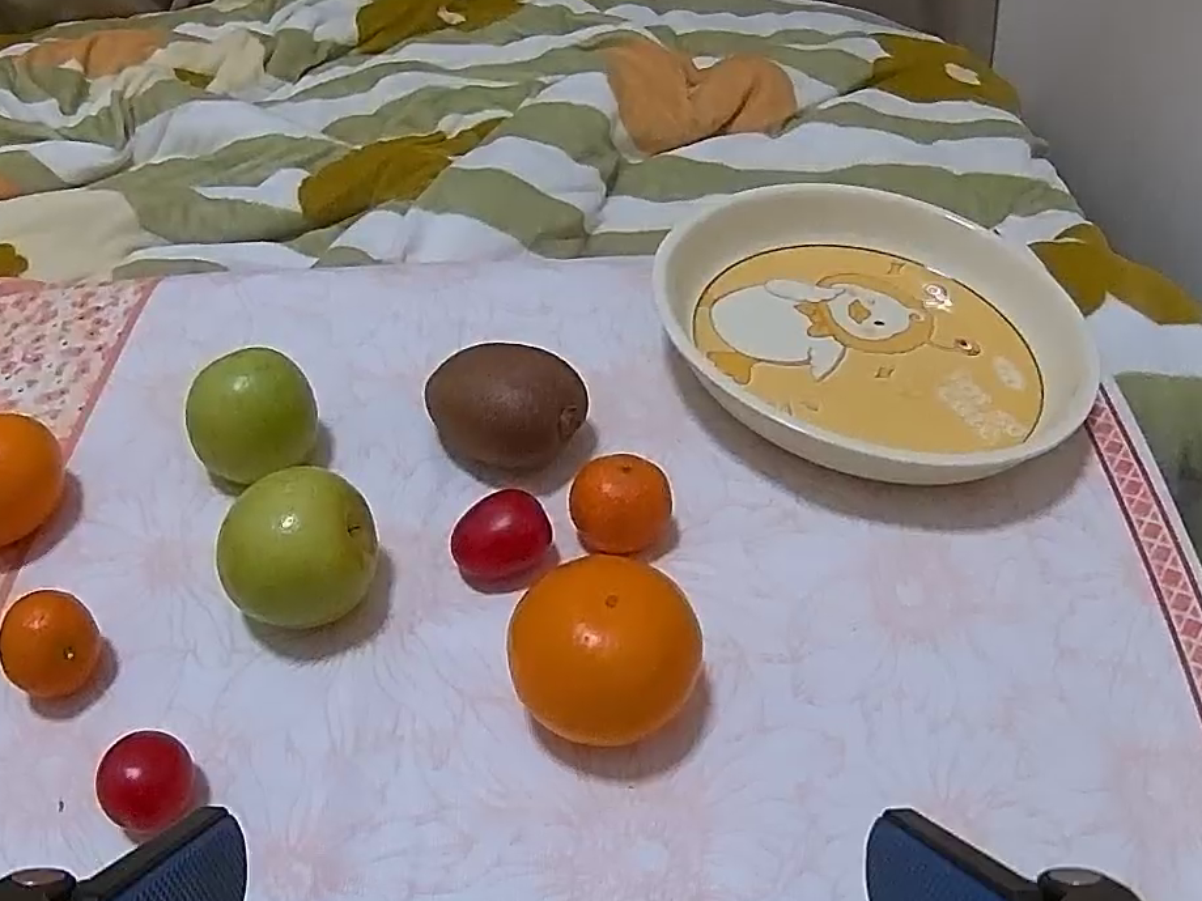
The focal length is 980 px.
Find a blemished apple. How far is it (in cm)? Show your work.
Location: (298, 534)
Endpoints: (296, 466), (296, 628)
Size in the image = 628 - 466 = 162 px
Actual size: about 5.3 cm
Depth = focal length * actual size / size in the image = 980 * 5.3 / 162 = 32.1 cm
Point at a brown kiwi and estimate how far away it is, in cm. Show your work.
Location: (509, 404)
Endpoints: (427, 385), (580, 423)
Size in the image = sqrt((580 - 427)^2 + (423 - 385)^2) = 158 px
Actual size: about 6.1 cm
Depth = focal length * actual size / size in the image = 980 * 6.1 / 158 = 37.8 cm
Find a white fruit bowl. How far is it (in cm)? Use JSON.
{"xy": [981, 273], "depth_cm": 43.3}
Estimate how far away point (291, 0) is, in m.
1.12
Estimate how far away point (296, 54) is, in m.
1.04
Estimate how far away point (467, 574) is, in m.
0.35
